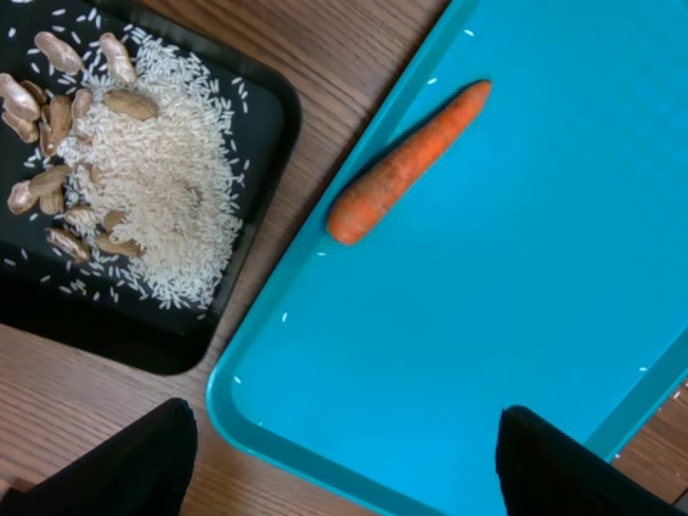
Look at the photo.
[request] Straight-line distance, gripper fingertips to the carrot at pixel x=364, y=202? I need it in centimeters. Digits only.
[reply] 18.7
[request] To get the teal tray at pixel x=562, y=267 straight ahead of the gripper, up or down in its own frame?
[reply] down
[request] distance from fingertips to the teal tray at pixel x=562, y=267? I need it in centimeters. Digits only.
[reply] 27.6
